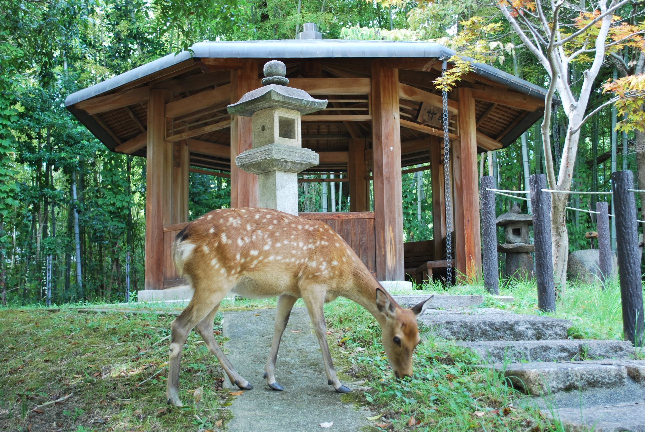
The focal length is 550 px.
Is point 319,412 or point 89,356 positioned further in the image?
point 89,356

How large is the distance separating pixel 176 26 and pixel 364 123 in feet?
26.8

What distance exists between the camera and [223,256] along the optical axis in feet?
12.4

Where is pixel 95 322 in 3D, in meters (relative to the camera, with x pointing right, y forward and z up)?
(-2.46, 5.98, -1.15)

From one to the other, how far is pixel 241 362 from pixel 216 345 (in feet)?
1.46

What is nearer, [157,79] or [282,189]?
[282,189]

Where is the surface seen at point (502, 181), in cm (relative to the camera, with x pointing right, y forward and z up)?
(569, 1742, 110)

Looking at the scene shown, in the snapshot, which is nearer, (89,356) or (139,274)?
(89,356)

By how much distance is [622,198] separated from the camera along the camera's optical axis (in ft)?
14.9

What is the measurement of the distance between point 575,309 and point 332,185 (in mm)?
13685

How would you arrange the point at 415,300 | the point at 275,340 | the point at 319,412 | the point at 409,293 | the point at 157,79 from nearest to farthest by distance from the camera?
the point at 319,412
the point at 275,340
the point at 415,300
the point at 409,293
the point at 157,79

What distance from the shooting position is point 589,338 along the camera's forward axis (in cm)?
472

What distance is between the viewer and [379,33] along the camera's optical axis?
15055 millimetres

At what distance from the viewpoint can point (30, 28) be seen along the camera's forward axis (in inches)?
237

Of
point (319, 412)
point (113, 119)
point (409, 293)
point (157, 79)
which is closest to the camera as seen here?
point (319, 412)

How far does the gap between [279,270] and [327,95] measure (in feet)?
23.6

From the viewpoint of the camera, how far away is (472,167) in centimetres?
1033

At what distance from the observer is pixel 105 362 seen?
4.54 m

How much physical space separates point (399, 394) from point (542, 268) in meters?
2.57

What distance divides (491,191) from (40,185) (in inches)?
518

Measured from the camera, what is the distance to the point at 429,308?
601cm

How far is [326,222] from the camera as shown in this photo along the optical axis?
9102mm

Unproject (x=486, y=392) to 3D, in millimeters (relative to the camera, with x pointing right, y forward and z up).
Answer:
(994, 3338, -1071)
